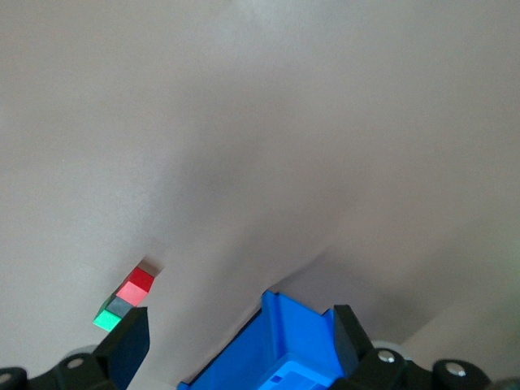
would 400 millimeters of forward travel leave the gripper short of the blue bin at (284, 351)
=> no
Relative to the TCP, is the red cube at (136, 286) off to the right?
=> no
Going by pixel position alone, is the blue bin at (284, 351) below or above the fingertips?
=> below
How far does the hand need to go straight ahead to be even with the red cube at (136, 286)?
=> 28.6 centimeters
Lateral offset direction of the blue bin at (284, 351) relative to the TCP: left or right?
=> right
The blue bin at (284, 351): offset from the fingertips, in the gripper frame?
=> right by 4.2 centimeters, down by 16.7 centimeters and forward by 22.2 centimeters
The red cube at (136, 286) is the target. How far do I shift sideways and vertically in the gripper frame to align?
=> left by 17.1 centimeters and down by 10.6 centimeters
